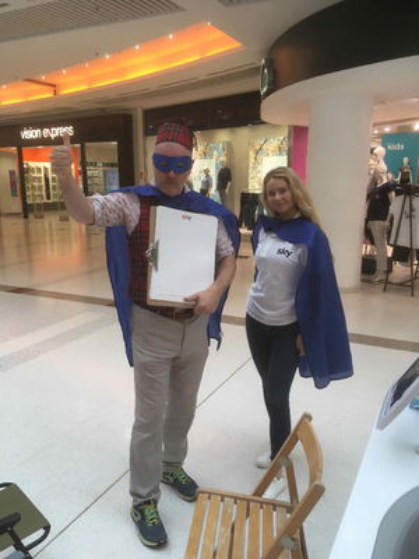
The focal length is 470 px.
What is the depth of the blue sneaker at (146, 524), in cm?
218.1
